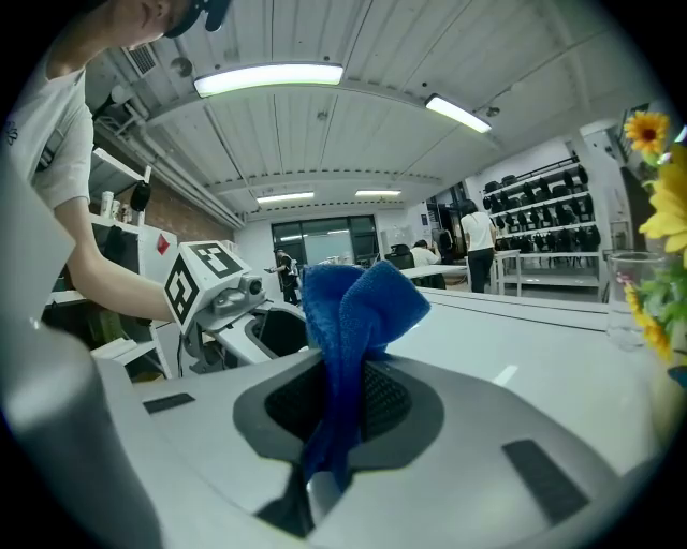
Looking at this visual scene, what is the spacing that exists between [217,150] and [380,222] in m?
4.169

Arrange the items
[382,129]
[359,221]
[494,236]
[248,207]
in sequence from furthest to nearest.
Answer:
[359,221], [248,207], [382,129], [494,236]

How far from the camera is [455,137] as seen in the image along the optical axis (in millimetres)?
2012

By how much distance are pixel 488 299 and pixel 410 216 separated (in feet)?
16.863

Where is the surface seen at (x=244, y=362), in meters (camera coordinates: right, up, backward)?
(-0.079, -0.073, -0.104)

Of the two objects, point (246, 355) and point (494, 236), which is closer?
point (246, 355)

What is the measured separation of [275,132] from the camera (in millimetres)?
1725

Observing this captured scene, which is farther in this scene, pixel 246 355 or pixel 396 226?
pixel 396 226

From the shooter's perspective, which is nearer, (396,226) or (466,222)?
(466,222)

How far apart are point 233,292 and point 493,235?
2.417m

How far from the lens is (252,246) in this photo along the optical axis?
406.2cm

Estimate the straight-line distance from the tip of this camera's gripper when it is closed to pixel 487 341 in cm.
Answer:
22.3

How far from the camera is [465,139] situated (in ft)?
6.635

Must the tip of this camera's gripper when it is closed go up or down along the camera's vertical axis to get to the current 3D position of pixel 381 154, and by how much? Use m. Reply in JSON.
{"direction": "up", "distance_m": 2.253}

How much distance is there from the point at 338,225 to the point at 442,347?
4.555 m

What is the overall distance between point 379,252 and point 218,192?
4.249m

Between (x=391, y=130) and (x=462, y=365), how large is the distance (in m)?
3.016

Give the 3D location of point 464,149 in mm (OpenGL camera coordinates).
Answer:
(2336, 2381, -2299)

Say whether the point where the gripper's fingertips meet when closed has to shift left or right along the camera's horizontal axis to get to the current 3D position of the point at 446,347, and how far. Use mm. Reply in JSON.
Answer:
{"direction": "right", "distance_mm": 149}

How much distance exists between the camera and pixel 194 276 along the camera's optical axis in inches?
4.31

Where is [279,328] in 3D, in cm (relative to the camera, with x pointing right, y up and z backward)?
(-8.5, -7.5, -19.2)

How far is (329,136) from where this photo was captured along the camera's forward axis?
6.704 ft

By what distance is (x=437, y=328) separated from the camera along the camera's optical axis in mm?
256

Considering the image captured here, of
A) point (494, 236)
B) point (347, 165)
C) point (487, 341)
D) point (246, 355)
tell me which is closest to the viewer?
point (246, 355)

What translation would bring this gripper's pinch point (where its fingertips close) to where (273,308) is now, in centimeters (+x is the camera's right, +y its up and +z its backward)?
(-8.3, 0.6, -8.2)

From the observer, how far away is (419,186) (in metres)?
3.769

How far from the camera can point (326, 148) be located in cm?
231.6
